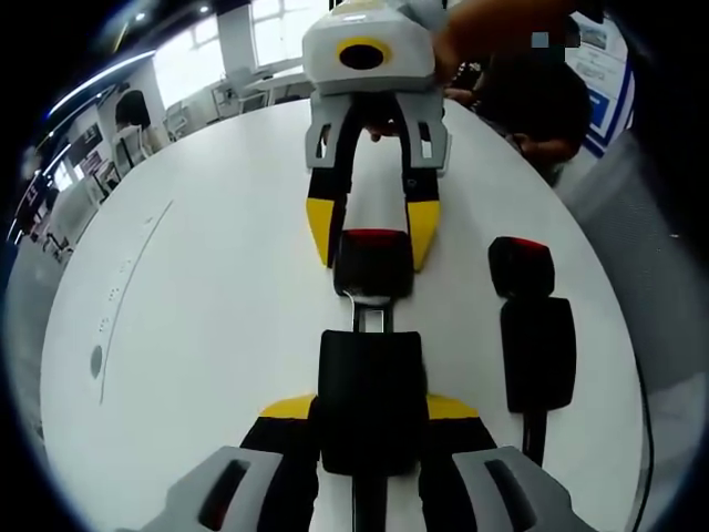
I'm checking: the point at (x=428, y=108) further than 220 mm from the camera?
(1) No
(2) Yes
(1)
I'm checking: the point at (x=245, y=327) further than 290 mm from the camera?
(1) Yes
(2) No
(2)
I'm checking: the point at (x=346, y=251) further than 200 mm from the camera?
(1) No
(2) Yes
(1)
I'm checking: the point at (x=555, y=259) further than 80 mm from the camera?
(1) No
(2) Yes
(2)
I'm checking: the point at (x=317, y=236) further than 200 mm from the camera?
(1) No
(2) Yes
(1)
